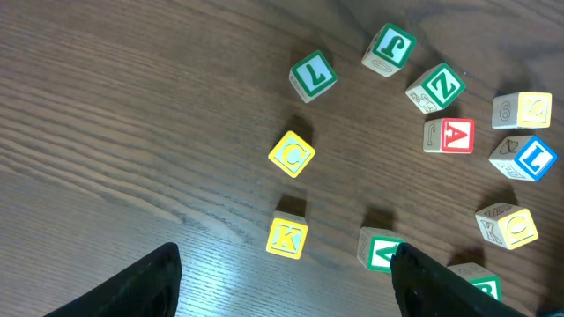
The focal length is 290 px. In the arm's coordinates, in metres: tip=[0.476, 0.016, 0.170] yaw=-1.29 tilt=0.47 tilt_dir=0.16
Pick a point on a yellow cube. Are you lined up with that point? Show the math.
Yellow cube: pixel (293, 153)
Spot straight below the gripper: (271, 195)
Gap right in the picture ≈ 0.016 m
Gap up in the picture ≈ 0.039 m
Picture right, in the arm's axes = (cos(yaw), sin(yaw)) = (cos(-1.29), sin(-1.29)) = (0.277, -0.961)
Picture up, in the arm's axes = (-sin(yaw), cos(yaw)) = (0.961, 0.277)
Move = gap right × picture right + gap up × picture up = 0.016 × (0.277, -0.961) + 0.039 × (0.961, 0.277) = (0.042, -0.005) m
New position = tip + move = (0.476, 0.016) + (0.042, -0.005) = (0.518, 0.011) m
Distance to move = √(0.042² + (-0.005)²) = 0.042 m
Lined up (within 0.02 m)? 0.042 ≥ 0.02, so no
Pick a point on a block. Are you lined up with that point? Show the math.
Block: pixel (523, 158)
Spot straight below the gripper: (271, 195)
Gap right in the picture ≈ 0.220 m
Gap up in the picture ≈ 0.037 m
Picture right, in the arm's axes = (cos(yaw), sin(yaw)) = (cos(-1.29), sin(-1.29)) = (0.277, -0.961)
Picture up, in the arm's axes = (-sin(yaw), cos(yaw)) = (0.961, 0.277)
Move = gap right × picture right + gap up × picture up = 0.220 × (0.277, -0.961) + 0.037 × (0.961, 0.277) = (0.096, -0.201) m
New position = tip + move = (0.476, 0.016) + (0.096, -0.201) = (0.572, -0.185) m
Distance to move = √(0.096² + (-0.201)²) = 0.223 m
Lined up (within 0.02 m)? 0.223 ≥ 0.02, so no
